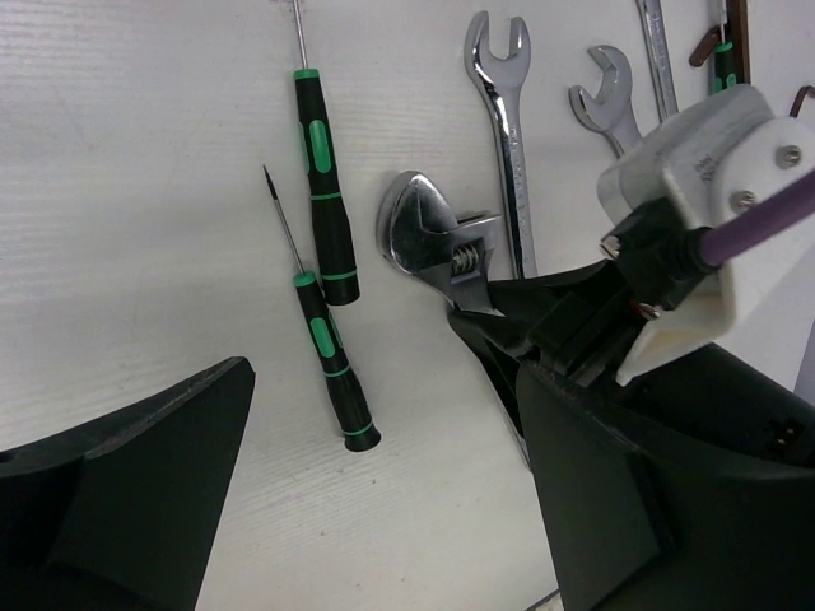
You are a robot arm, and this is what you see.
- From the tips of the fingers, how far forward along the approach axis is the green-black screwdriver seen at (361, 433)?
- 3.0 cm.
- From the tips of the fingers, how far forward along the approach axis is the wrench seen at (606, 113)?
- 19.3 cm.
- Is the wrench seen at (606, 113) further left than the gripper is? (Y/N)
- N.
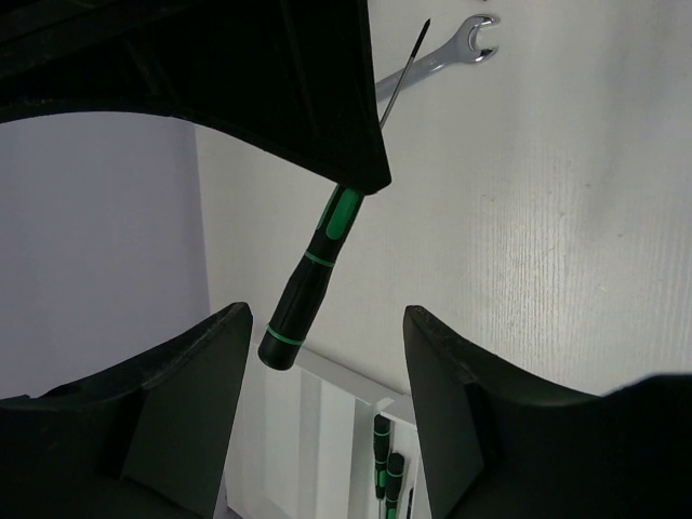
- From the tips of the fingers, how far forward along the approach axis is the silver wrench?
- 25.8 cm.
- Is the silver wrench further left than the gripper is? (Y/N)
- N.
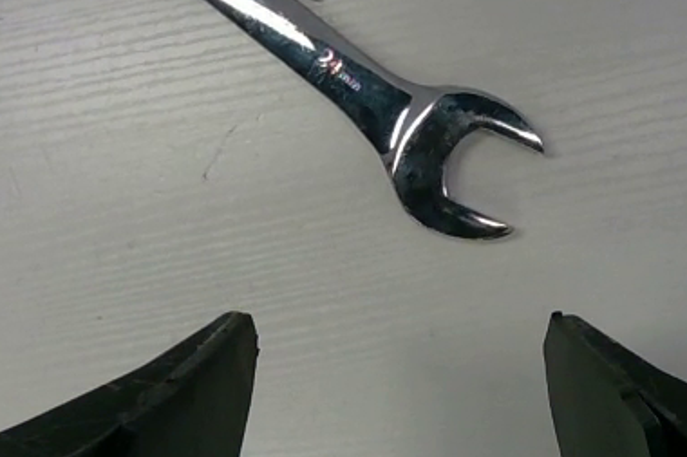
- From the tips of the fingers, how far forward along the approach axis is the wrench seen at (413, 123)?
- 9.1 cm.
